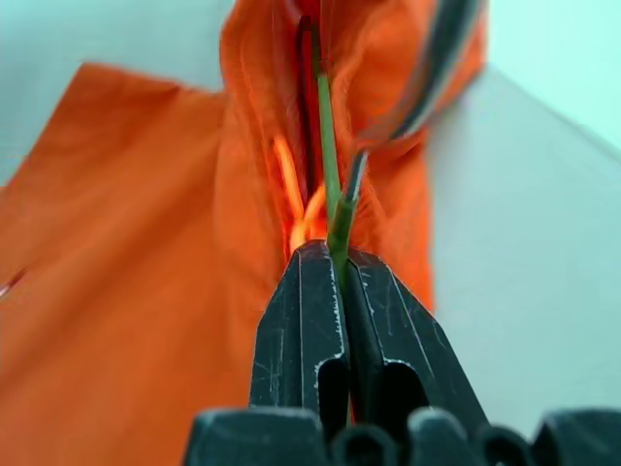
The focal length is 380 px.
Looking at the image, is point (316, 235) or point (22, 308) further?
point (22, 308)

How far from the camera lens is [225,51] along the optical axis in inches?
5.41

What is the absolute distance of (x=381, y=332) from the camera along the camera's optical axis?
62 mm

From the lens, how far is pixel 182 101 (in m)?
0.268

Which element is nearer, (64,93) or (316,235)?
(316,235)

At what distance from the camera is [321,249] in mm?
80

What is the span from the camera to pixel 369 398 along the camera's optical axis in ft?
0.199

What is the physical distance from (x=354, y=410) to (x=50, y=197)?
264 millimetres

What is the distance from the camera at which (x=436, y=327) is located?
2.53 inches

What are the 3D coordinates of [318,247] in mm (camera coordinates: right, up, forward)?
(3, -3, 81)

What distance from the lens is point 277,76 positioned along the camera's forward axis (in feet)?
0.446

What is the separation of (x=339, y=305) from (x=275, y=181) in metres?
0.065

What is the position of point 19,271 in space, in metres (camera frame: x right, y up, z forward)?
(-0.175, -0.024, 0.231)

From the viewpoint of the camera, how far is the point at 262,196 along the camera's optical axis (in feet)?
0.407

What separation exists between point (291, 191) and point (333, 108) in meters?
0.033

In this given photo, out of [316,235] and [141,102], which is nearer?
[316,235]

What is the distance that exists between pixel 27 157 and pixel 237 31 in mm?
209
